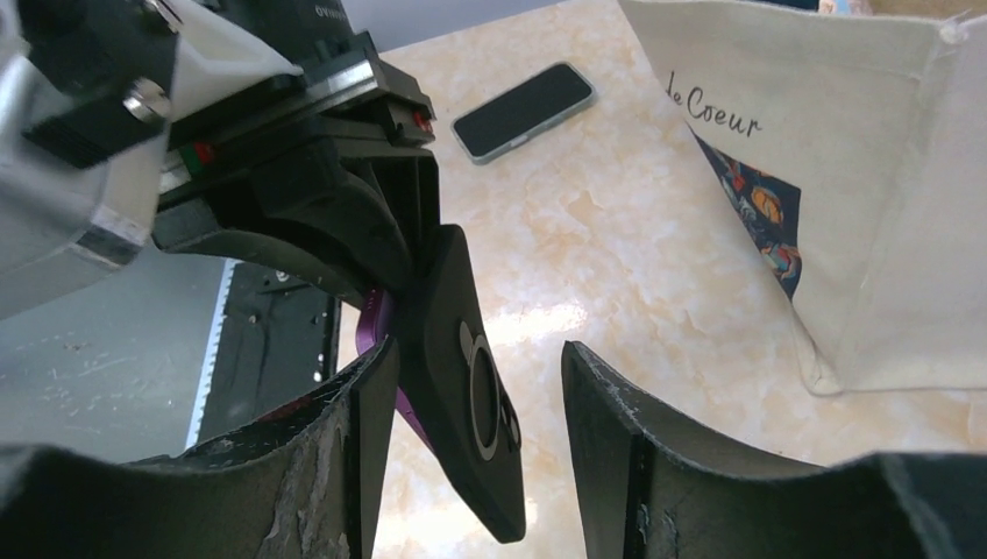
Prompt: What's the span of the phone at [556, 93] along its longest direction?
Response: 15.1 cm

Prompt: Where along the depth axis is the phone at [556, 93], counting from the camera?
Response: 54.0 cm

